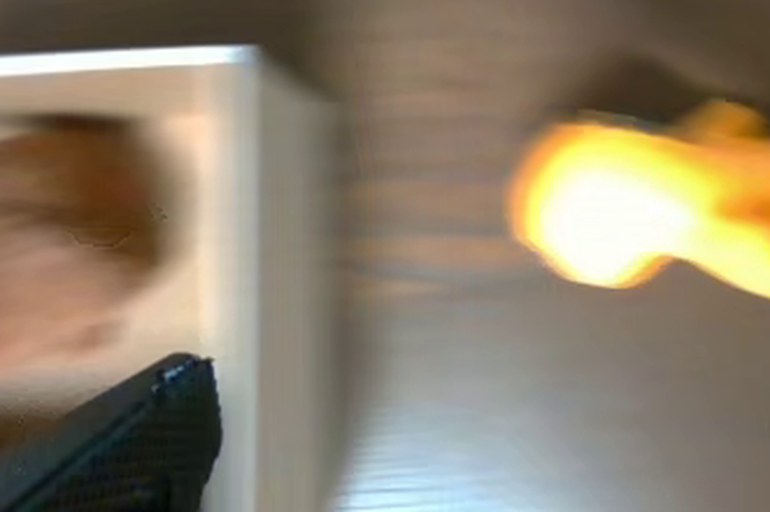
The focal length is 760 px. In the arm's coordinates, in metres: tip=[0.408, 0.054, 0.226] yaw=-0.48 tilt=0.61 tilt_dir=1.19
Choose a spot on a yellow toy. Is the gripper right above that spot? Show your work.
Yellow toy: pixel (752, 205)
Going straight down, the gripper lands at: (534, 322)
Offset right in the image ≈ 0.080 m
Offset up in the image ≈ 0.045 m
Image right, in the arm's axes = (cos(yaw), sin(yaw)) = (cos(-0.48), sin(-0.48)) = (0.887, -0.462)
Image up, in the arm's axes = (-sin(yaw), cos(yaw)) = (0.462, 0.887)
Move = offset right · image right + offset up · image up = 0.080 · (0.887, -0.462) + 0.045 · (0.462, 0.887) = (0.092, 0.003) m
New position = tip + move = (0.408, 0.054) + (0.092, 0.003) = (0.500, 0.057) m
Distance to move = √(0.092² + 0.003²) = 0.092 m
Lined up (within 0.02 m)? 0.092 ≥ 0.02, so no
